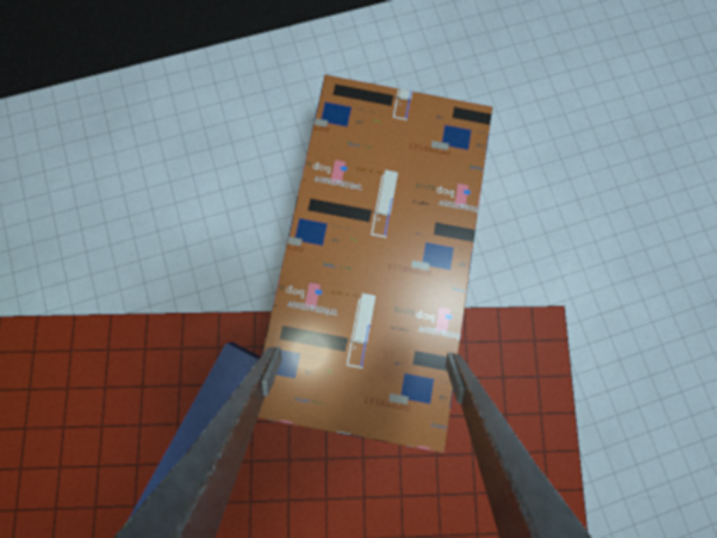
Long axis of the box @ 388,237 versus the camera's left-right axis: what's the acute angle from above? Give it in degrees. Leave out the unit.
79
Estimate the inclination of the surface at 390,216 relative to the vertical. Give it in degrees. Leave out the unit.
90
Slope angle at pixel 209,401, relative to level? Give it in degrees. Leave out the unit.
0
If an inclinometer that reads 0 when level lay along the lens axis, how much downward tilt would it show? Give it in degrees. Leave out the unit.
82
